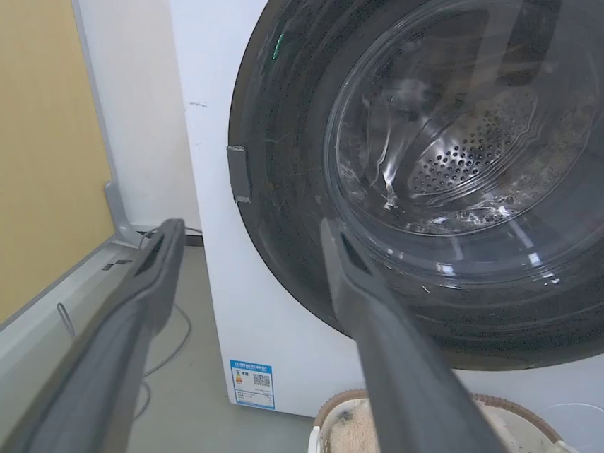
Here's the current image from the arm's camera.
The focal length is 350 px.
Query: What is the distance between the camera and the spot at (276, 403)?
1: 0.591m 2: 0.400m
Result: 1
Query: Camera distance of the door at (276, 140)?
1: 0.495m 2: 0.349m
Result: 2
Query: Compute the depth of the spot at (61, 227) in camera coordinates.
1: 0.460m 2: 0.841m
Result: 2
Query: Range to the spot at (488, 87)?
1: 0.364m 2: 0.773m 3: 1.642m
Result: 1
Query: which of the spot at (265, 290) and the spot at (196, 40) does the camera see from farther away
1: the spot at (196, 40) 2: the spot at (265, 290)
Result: 2
